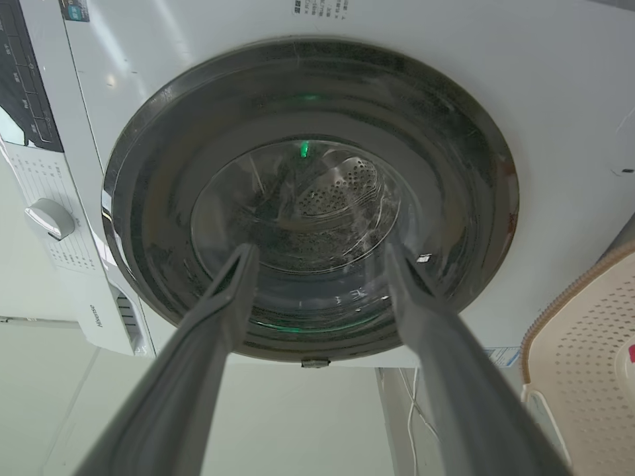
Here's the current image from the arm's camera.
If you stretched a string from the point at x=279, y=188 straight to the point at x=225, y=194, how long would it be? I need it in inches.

2.7 inches

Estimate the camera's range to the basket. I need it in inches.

17.6 inches

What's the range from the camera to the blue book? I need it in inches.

I can't tell, because I don't see any blue book.

